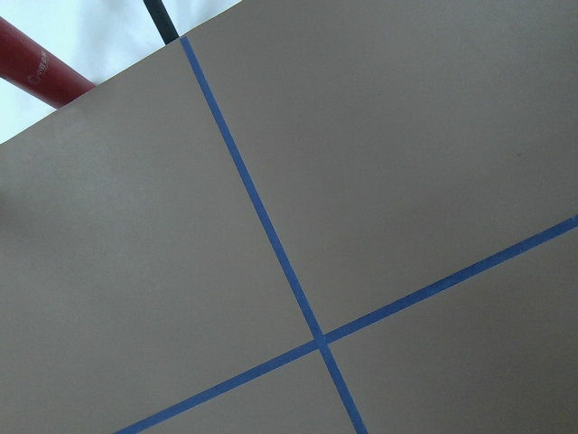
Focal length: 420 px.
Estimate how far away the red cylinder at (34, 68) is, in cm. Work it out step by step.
Real size ≈ 6.1 cm
Edge pixels: (21, 88), (47, 51)
Size in pixels = √((47 - 21)² + (88 - 51)²) = 45 px
Depth = focal length × real size / size in pixels = 420 × 6.1 / 45 = 56.9 cm
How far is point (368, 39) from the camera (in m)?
0.466
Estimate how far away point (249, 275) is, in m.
0.451
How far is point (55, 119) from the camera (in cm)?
53.6
